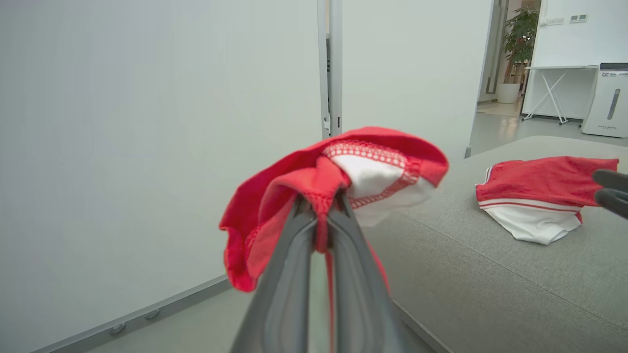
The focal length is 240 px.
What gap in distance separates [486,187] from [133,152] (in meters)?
0.722

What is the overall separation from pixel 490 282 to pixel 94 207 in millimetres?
757

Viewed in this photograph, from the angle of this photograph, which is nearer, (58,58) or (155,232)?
(58,58)

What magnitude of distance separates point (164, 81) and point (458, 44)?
1100 mm

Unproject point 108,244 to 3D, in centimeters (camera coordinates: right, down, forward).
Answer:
(-46.0, 16.5, 52.1)

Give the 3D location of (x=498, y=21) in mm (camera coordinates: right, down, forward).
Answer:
(2700, -2200, 3405)

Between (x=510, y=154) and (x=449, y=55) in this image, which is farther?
(x=449, y=55)

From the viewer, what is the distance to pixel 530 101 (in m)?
2.949

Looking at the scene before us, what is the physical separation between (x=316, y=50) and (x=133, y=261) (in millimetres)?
712

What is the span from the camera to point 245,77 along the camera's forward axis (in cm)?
59.0

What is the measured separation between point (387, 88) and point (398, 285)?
0.634 meters

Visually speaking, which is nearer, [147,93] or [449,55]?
[147,93]

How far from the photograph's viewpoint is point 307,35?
643mm

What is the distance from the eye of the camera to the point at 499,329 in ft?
1.161

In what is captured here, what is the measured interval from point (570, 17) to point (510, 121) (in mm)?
1193

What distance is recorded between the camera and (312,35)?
65.2cm

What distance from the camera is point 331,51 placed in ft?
2.293

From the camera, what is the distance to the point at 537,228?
379 mm

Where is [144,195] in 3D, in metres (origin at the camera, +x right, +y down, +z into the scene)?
(-0.384, 0.057, 0.539)

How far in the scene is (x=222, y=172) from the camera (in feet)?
2.048

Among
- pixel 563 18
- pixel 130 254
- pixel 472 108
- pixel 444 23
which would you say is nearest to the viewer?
pixel 130 254

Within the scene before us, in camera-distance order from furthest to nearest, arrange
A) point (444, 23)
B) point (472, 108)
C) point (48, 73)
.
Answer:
1. point (472, 108)
2. point (444, 23)
3. point (48, 73)

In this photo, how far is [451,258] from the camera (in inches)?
16.69
